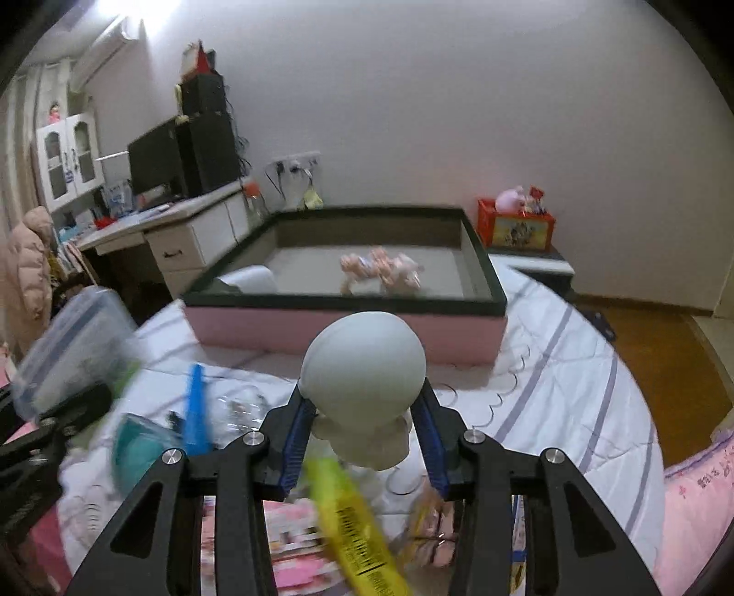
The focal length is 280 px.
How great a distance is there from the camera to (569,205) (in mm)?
1048

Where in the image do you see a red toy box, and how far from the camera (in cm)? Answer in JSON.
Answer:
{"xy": [515, 223], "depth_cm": 99.2}

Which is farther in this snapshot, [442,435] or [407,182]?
[407,182]

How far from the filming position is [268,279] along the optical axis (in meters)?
0.26

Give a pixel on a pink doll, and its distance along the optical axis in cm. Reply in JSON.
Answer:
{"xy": [381, 271], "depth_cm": 25.9}

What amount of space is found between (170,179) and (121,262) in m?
1.04

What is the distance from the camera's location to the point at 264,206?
1.29m

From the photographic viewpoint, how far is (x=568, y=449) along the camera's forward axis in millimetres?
132

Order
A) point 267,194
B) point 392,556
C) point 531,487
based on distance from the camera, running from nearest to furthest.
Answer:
point 531,487, point 392,556, point 267,194

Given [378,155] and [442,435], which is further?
[378,155]

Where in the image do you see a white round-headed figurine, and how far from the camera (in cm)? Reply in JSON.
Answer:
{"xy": [365, 370], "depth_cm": 9.0}

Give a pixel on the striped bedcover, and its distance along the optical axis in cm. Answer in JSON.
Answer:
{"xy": [550, 394], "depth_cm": 17.0}

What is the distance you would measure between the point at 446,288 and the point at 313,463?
0.714 feet

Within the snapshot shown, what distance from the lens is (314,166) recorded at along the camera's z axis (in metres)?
1.19

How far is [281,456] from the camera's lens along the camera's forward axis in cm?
7.0

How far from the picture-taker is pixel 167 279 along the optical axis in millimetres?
1045

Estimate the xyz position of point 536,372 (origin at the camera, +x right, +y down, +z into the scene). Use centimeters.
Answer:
(13.7, 4.6, 18.7)

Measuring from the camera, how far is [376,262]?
26.6 centimetres

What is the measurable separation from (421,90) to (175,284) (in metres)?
1.36

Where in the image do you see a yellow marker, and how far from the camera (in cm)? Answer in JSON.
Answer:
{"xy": [354, 519], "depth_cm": 11.6}

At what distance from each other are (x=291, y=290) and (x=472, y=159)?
1.14 metres

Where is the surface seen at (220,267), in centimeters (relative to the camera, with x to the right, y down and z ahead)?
(-15.5, -5.2, 28.1)
